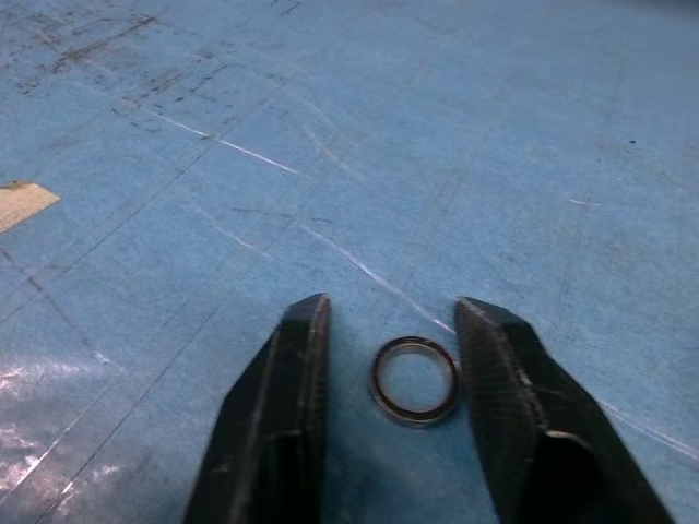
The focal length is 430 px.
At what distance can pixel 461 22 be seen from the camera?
0.678 ft

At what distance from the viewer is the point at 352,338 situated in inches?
3.91

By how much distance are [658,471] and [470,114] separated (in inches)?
4.88

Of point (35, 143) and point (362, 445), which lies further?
point (35, 143)

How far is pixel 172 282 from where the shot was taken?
0.346 ft

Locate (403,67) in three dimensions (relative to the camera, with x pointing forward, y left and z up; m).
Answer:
(0.178, -0.024, 0.081)

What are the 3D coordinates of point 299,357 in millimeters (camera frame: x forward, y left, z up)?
(71, 8, -16)

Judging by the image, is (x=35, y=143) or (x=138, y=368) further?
(x=35, y=143)

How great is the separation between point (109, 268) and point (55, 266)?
1.4 cm

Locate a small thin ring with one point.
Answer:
(374, 382)

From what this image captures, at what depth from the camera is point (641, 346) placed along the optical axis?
0.103 m

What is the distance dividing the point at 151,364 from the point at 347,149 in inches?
3.48

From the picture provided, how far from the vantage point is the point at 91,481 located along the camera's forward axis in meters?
0.079

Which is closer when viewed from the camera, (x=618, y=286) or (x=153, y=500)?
(x=153, y=500)

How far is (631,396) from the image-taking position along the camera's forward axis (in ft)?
0.312

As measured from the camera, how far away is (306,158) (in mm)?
137

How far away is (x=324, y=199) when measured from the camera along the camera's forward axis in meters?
0.127

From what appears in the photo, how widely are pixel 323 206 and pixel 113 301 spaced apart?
2.37 inches
